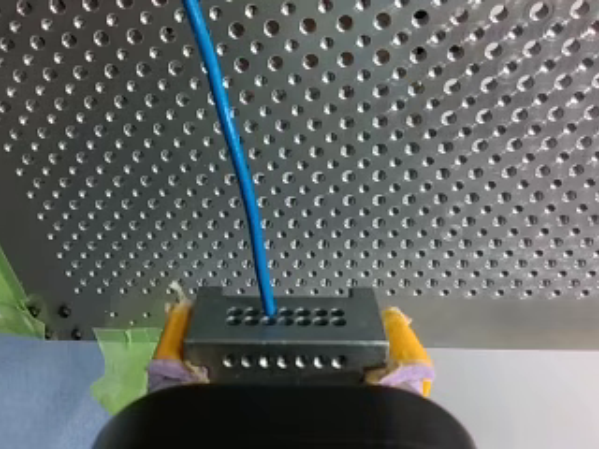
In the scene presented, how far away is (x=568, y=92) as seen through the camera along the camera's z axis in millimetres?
328

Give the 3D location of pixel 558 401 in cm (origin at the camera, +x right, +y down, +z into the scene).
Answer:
(23.6, 16.1, 52.0)

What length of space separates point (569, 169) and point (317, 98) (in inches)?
6.45

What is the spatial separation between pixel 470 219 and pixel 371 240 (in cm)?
6.9

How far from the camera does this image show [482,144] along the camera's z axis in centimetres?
35.3

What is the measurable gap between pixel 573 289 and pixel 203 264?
27.9 cm

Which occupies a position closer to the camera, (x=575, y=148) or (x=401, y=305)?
(x=575, y=148)

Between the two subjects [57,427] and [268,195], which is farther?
[57,427]

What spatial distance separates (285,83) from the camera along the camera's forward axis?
33.7 centimetres

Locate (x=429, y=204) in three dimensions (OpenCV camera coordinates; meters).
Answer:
(0.088, -0.013, 0.385)

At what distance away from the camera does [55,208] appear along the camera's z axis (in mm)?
413

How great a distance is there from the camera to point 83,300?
479mm

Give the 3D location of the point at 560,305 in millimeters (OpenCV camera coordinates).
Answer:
(198, 62, 435)

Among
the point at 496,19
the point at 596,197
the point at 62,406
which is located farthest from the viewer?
the point at 62,406

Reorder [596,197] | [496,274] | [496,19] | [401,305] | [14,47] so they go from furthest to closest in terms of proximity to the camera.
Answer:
[401,305] → [496,274] → [596,197] → [14,47] → [496,19]

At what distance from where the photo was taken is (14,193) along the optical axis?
408mm

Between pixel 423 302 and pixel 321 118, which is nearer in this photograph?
pixel 321 118

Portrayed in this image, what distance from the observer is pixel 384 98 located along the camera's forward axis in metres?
0.338

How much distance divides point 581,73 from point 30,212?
1.238ft

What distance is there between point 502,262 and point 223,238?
204mm

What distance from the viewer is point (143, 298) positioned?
1.541ft

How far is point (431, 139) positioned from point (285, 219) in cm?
11.5

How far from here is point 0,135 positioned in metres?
0.376
